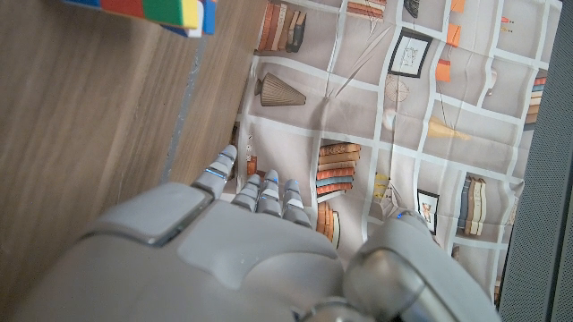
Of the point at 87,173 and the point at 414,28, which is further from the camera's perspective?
the point at 414,28

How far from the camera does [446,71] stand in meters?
0.567

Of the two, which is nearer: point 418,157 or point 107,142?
point 107,142

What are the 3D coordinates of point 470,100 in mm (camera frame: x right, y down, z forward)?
(515, -179, 570)

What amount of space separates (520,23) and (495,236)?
58.2cm

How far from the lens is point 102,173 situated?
14.7cm

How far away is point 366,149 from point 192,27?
488mm

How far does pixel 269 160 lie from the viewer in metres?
0.507

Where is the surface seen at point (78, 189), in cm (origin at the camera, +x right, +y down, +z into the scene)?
(-14.0, 1.3, 13.2)

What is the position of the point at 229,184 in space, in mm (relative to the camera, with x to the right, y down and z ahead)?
(-153, 39, 504)

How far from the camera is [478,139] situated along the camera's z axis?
1.906 ft

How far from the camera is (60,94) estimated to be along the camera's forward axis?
108mm

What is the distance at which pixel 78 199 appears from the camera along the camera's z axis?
13.4cm

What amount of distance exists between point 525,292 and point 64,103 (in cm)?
179.6

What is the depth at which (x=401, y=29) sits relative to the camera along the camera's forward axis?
542 mm

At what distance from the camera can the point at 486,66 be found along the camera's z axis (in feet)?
1.887

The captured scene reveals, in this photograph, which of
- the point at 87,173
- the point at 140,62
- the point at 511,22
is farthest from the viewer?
the point at 511,22

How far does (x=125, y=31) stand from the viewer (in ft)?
0.449

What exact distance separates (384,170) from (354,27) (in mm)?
362

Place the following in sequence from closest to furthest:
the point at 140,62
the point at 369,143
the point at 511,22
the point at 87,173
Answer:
the point at 87,173 → the point at 140,62 → the point at 369,143 → the point at 511,22

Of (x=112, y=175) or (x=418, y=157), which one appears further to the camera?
(x=418, y=157)

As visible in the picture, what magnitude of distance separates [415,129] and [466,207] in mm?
273

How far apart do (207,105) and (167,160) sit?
11.0 cm
